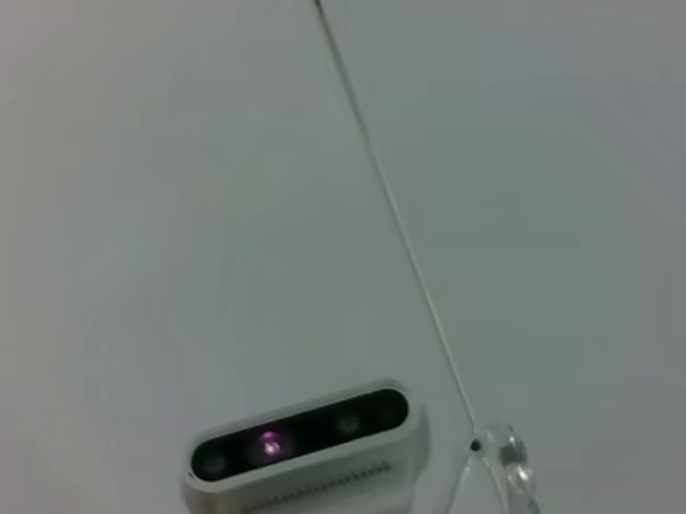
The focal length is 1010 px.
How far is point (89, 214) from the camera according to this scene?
2.454 feet

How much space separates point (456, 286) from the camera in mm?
695

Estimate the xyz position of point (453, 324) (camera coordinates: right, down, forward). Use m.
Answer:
(0.076, 0.047, 0.694)

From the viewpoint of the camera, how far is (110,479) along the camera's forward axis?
0.731 meters

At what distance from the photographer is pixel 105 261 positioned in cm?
74.3

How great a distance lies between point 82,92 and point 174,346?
198 millimetres

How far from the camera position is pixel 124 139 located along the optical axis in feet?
2.449

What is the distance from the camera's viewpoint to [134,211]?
74.2cm

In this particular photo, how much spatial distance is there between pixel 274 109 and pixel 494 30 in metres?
0.163

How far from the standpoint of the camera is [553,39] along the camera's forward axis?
696 mm

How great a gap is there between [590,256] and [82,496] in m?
0.400

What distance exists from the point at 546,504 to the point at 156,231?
1.104ft

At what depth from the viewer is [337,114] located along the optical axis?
0.718m

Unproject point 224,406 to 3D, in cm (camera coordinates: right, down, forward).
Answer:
(-8.4, 10.7, 71.9)

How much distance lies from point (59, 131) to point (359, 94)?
0.224 metres

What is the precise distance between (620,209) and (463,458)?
0.200 m

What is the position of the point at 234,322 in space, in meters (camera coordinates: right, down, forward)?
(-0.077, 0.047, 0.722)

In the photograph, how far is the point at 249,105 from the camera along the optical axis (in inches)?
28.76
